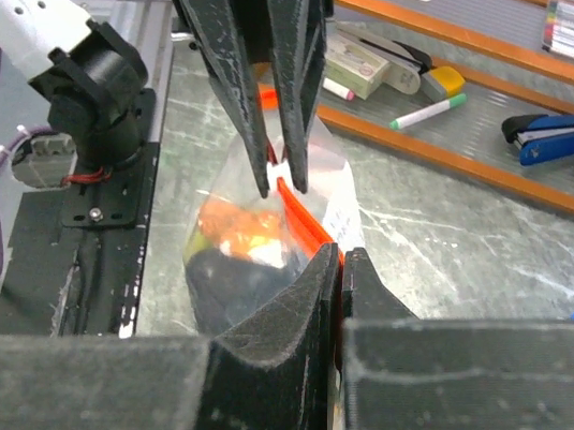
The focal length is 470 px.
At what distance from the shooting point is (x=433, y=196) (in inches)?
20.87

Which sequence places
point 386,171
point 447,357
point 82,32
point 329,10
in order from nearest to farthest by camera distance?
1. point 447,357
2. point 329,10
3. point 82,32
4. point 386,171

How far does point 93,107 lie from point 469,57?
0.509m

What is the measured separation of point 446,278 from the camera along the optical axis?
0.475 meters

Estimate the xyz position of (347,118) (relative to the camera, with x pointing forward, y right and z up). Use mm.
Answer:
(567, 75, 119)

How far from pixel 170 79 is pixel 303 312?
0.595 m

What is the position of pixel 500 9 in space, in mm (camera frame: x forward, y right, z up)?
(479, 237, 230)

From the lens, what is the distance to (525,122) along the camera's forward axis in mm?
538

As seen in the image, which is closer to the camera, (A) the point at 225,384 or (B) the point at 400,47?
(A) the point at 225,384

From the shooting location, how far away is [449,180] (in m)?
0.544

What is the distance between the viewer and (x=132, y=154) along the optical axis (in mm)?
533

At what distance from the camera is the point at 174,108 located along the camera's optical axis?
60.2 centimetres

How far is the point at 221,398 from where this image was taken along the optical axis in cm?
3.8

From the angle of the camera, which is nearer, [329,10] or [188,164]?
[329,10]

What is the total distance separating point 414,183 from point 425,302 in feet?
0.495

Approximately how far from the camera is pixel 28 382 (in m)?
0.035

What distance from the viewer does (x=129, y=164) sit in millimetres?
535

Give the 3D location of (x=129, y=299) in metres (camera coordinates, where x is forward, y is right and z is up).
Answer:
(0.466, -0.144, -0.079)

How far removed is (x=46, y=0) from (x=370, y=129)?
0.341 meters

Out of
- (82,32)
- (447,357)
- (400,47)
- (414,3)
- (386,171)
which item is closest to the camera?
(447,357)

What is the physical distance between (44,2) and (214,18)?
1.002 ft

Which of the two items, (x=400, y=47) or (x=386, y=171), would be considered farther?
(x=400, y=47)

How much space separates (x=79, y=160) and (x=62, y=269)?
0.123 m
